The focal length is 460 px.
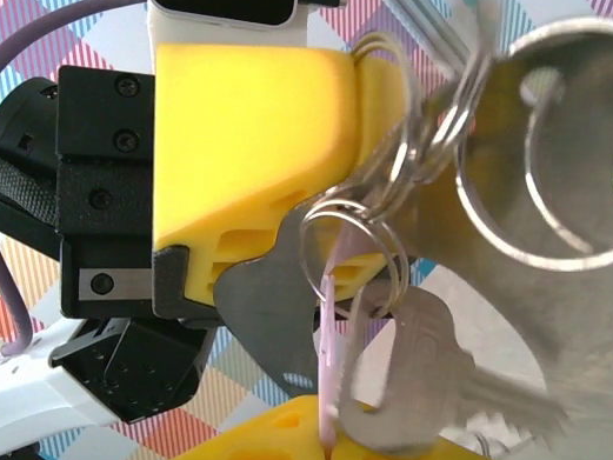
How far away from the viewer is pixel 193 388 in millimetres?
238

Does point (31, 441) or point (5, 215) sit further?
point (31, 441)

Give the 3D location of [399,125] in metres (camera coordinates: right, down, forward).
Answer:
(0.012, -0.014, 0.060)

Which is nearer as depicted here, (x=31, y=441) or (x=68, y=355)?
(x=68, y=355)

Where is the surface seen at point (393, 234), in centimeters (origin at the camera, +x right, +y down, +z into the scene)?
(1.3, 0.1, 6.6)

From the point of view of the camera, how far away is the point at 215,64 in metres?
0.067

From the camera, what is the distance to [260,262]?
78mm

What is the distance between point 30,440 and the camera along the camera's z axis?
265 millimetres

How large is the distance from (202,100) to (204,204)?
1.5cm

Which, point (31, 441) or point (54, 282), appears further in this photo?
point (54, 282)

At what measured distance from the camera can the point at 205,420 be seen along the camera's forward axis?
766 millimetres

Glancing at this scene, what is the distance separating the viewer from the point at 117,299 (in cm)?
13.0

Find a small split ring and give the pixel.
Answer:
(354,242)

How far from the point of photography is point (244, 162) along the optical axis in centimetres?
6.3

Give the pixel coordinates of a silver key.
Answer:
[426, 372]

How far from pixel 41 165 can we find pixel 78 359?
0.333 feet

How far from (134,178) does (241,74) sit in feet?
0.234

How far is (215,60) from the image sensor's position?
0.222ft
